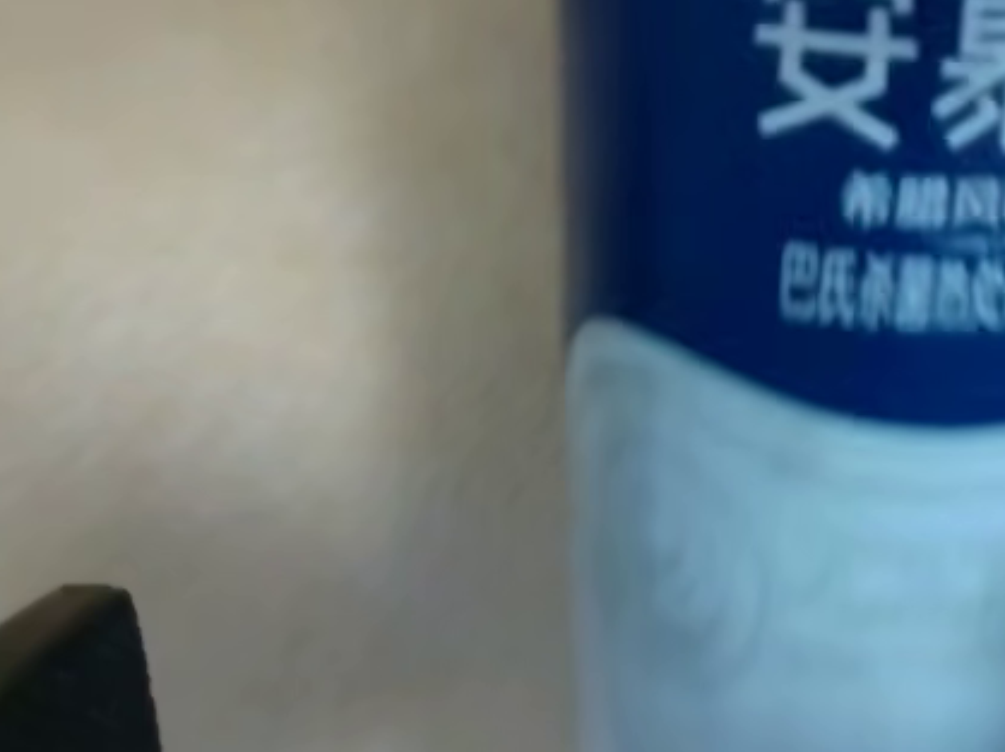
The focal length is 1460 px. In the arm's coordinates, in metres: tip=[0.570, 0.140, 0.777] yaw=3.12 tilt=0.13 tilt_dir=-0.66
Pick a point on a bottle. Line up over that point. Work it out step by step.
Bottle: pixel (905, 8)
Going straight down, the gripper lands at: (751, 674)
Offset right in the image ≈ 0.011 m
Offset up in the image ≈ 0.056 m
Image right, in the arm's axes = (cos(yaw), sin(yaw)) = (cos(3.12), sin(3.12)) = (-1.000, 0.022)
Image up, in the arm's axes = (-sin(yaw), cos(yaw)) = (-0.022, -1.000)
Move = offset right · image right + offset up · image up = 0.011 · (-1.000, 0.022) + 0.056 · (-0.022, -1.000) = (-0.012, -0.056) m
New position = tip + move = (0.570, 0.140) + (-0.012, -0.056) = (0.558, 0.084) m
Length of the move = √((-0.012)² + (-0.056)²) = 0.057 m
Already lined up (within 0.02 m)? 0.057 ≥ 0.02, so no
